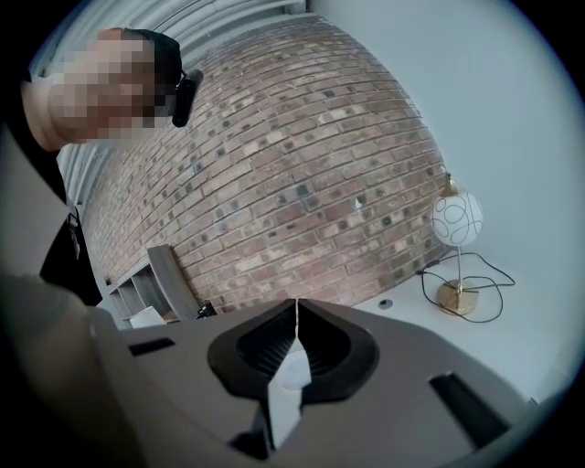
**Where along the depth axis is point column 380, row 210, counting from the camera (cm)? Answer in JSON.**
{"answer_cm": 48}

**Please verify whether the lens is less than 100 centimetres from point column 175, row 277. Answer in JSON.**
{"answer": true}

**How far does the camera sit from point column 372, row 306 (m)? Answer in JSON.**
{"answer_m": 0.48}

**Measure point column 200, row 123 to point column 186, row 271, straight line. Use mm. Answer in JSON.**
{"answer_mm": 703}

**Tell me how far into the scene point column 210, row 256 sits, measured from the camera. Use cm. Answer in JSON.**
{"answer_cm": 54}

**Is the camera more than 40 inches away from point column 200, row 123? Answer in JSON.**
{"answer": false}

